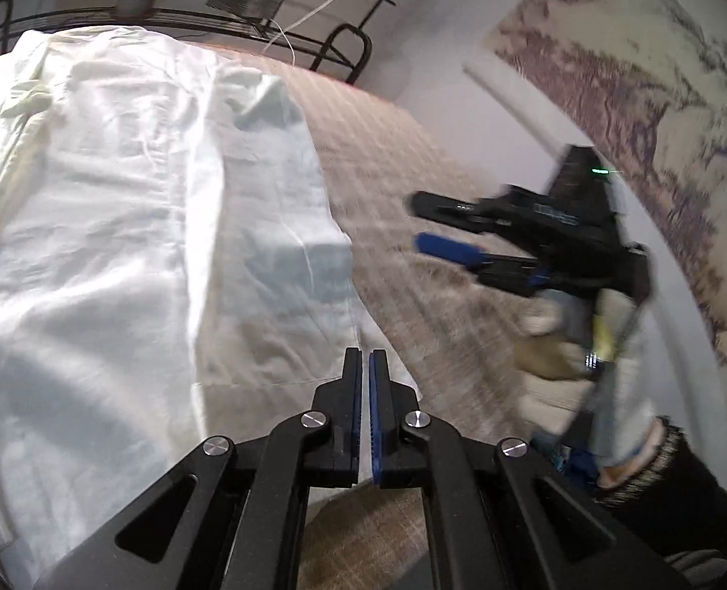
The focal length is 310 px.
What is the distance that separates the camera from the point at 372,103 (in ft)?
1.623

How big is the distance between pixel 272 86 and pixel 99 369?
28.1 centimetres

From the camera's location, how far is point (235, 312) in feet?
0.494

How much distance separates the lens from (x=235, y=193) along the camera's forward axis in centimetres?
19.3

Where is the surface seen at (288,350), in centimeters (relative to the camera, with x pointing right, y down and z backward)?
(-3.9, 2.9, -15.7)

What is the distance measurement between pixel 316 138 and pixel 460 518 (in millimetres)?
345

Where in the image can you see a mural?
[637, 87]

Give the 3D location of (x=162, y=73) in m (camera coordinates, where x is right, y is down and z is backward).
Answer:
(-0.215, -0.234, -0.218)

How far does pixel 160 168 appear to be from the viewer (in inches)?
6.74

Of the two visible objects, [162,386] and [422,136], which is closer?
[162,386]

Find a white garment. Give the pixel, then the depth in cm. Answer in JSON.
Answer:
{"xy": [133, 223], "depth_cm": 14.4}

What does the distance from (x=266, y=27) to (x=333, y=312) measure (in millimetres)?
1096

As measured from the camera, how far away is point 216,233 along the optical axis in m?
0.164

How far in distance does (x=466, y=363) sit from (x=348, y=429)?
0.182 metres

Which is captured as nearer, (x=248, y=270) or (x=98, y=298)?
(x=98, y=298)

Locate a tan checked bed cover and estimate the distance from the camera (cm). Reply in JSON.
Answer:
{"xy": [426, 274], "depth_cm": 27.7}

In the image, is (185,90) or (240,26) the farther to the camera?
(240,26)

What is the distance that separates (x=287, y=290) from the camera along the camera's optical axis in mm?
176

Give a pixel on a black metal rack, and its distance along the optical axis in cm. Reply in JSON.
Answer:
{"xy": [270, 37], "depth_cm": 75.2}

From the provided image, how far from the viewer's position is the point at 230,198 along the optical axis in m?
0.187

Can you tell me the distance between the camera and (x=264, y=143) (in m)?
0.235
